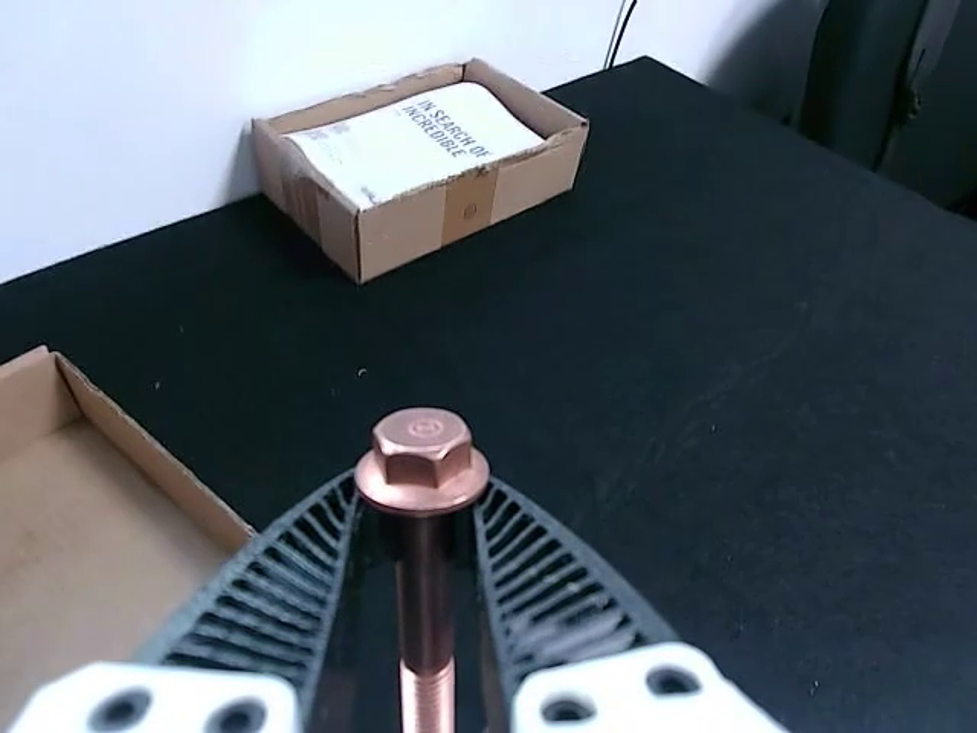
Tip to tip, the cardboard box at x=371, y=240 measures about 20.2 cm.
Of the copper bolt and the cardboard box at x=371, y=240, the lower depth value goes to the copper bolt.
